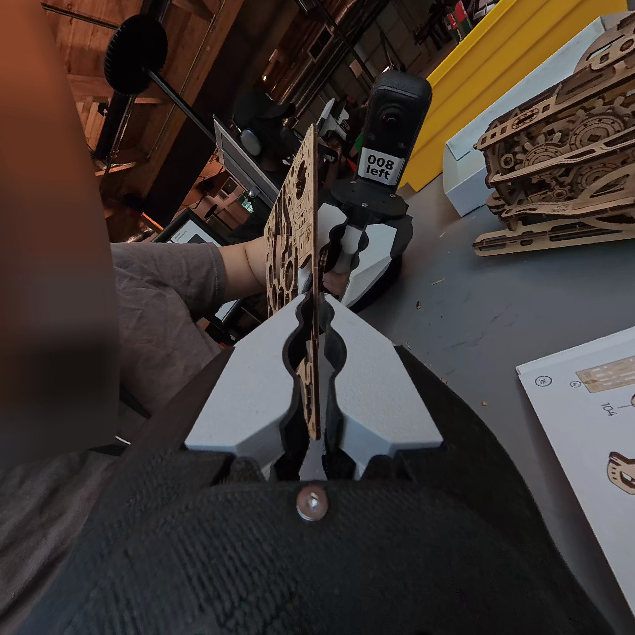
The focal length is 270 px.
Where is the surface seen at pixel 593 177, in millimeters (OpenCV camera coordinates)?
(148, -75, 143)

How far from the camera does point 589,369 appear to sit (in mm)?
118

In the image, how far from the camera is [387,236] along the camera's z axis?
21.5 centimetres

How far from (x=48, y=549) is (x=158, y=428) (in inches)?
10.14

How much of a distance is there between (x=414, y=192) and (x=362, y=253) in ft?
1.103

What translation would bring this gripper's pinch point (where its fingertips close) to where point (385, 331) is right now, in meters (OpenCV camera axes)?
(0.067, 0.026, 0.102)

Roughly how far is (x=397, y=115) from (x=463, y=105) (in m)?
0.249

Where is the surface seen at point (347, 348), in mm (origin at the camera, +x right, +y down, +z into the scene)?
(10, 11, 94)

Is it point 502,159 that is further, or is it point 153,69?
point 153,69

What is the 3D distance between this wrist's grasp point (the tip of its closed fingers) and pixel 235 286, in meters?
0.356

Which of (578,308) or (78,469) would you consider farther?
(78,469)

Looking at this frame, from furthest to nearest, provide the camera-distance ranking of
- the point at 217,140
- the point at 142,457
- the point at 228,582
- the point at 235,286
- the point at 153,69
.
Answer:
the point at 153,69, the point at 217,140, the point at 235,286, the point at 142,457, the point at 228,582

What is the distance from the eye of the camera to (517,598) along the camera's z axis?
4.0 centimetres

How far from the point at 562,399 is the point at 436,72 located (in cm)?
60.0

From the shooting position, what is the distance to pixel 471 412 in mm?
72

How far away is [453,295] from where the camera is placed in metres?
0.218

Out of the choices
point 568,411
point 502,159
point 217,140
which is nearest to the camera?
point 568,411

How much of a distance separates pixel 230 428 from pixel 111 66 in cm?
200.5

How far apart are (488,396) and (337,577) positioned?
138 mm

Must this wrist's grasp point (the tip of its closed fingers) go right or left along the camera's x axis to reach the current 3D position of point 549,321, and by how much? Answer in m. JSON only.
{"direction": "right", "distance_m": 0.130}

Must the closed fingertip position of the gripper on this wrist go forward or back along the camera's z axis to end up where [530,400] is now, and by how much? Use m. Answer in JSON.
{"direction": "back", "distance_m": 0.023}

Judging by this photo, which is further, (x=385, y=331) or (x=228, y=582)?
(x=385, y=331)

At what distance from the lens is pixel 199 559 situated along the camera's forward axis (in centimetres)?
4.3

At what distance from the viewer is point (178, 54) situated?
3988 mm

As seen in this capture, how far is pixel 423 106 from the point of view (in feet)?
0.631

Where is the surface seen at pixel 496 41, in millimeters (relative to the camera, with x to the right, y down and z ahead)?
(214, -330, 318)

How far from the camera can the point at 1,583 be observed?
0.184m
